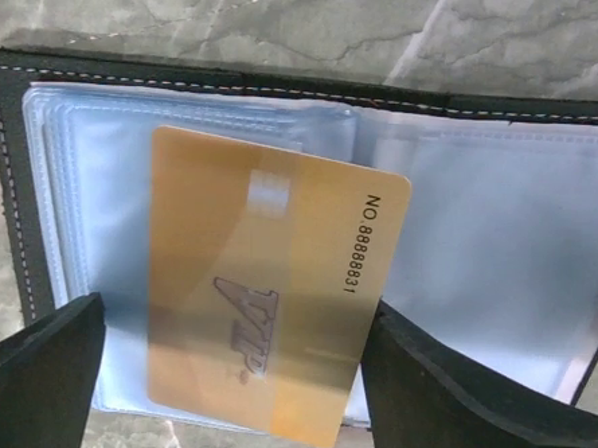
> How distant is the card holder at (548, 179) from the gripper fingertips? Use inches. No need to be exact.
3
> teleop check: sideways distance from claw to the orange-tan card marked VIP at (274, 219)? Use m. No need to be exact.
right 0.01
